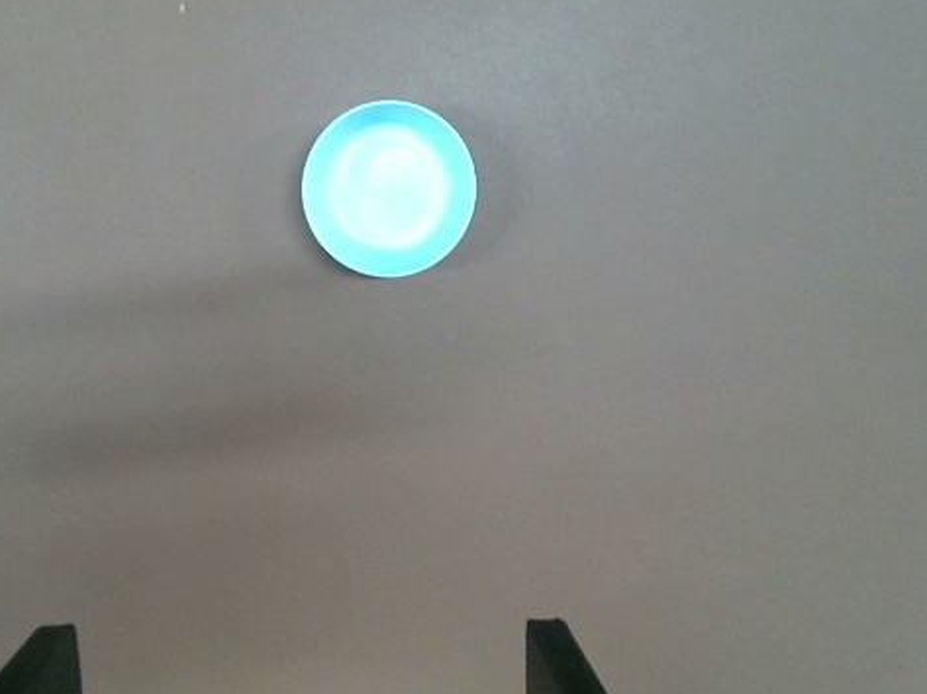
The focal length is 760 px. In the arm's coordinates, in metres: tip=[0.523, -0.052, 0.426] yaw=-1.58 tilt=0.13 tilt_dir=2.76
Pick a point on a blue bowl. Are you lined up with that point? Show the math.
Blue bowl: pixel (389, 189)
Where the gripper would land: (360, 302)
Offset right in the picture ≈ 0.021 m
Offset up in the picture ≈ 0.085 m
Picture right, in the arm's axes = (cos(yaw), sin(yaw)) = (cos(-1.58), sin(-1.58)) = (-0.009, -1.000)
Picture up, in the arm's axes = (-sin(yaw), cos(yaw)) = (1.000, -0.009)
Move = offset right * picture right + offset up * picture up = 0.021 * (-0.009, -1.000) + 0.085 * (1.000, -0.009) = (0.085, -0.022) m
New position = tip + move = (0.523, -0.052) + (0.085, -0.022) = (0.608, -0.074) m
Distance to move = sqrt(0.085^2 + (-0.022)^2) = 0.088 m
Lined up (within 0.02 m)? 0.088 >= 0.02, so no
